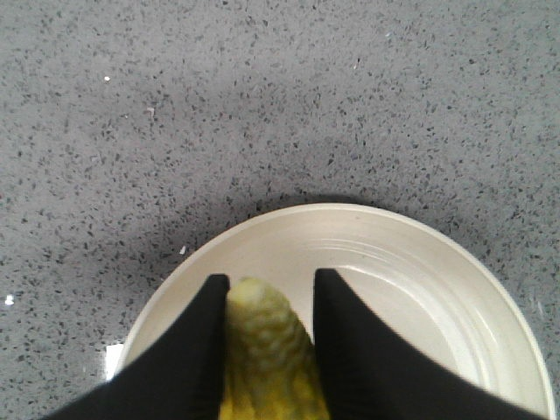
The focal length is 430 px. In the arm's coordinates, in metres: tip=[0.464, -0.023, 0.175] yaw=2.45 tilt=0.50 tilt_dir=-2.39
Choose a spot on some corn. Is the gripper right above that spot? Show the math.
Corn: at (273, 384)
Spot straight below the gripper: (271, 300)
Error right in the picture ≈ -0.001 m
Error up in the picture ≈ -0.015 m
Picture right, in the arm's axes = (cos(yaw), sin(yaw)) = (cos(2.45), sin(2.45)) = (-0.770, 0.638)
Picture up, in the arm's axes = (-sin(yaw), cos(yaw)) = (-0.638, -0.770)
Move = error right · picture right + error up · picture up = -0.001 · (-0.770, 0.638) + (-0.015) · (-0.638, -0.770) = (0.010, 0.011) m
Target = tip + move = (0.464, -0.023) + (0.010, 0.011) = (0.474, -0.012) m
Distance to move = √(0.010² + 0.011²) = 0.015 m
Lined up (within 0.02 m)? 0.015 < 0.02, so yes
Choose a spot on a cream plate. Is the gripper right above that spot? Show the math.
Cream plate: at (421, 282)
Spot straight below the gripper: (271, 300)
Error right in the picture ≈ 0.082 m
Error up in the picture ≈ -0.002 m
Picture right, in the arm's axes = (cos(yaw), sin(yaw)) = (cos(2.45), sin(2.45)) = (-0.770, 0.638)
Picture up, in the arm's axes = (-sin(yaw), cos(yaw)) = (-0.638, -0.770)
Move = error right · picture right + error up · picture up = 0.082 · (-0.770, 0.638) + (-0.002) · (-0.638, -0.770) = (-0.062, 0.054) m
Target = tip + move = (0.464, -0.023) + (-0.062, 0.054) = (0.402, 0.031) m
Distance to move = √((-0.062)² + 0.054²) = 0.082 m
Lined up (within 0.02 m)? 0.082 ≥ 0.02, so no
